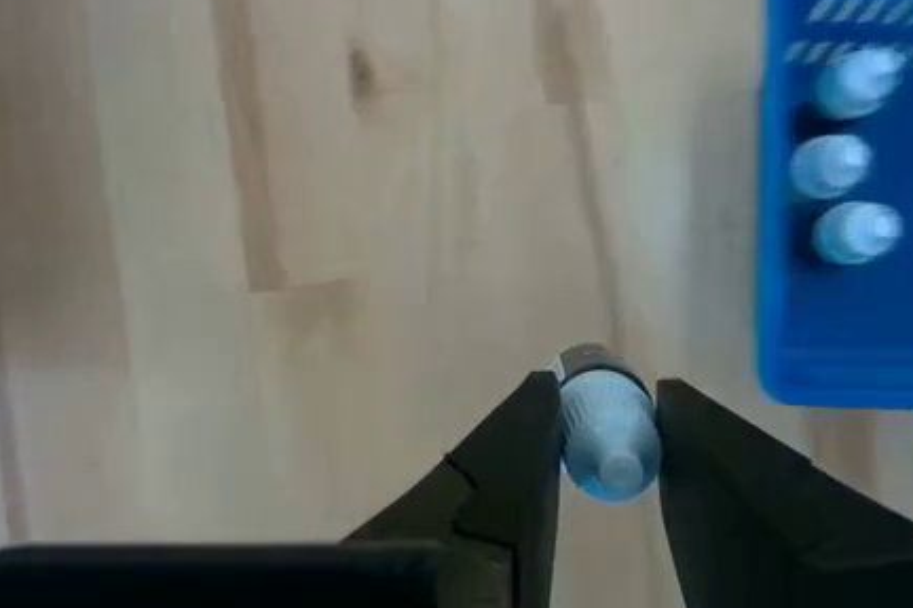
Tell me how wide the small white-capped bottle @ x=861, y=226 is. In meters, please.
0.016 meters
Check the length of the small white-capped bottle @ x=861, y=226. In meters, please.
0.022 meters
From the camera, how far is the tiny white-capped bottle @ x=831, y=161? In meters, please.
0.182 meters
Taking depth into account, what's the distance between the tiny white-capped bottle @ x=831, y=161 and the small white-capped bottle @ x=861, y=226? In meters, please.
0.019 meters
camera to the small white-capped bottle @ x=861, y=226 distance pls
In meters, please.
0.181 meters
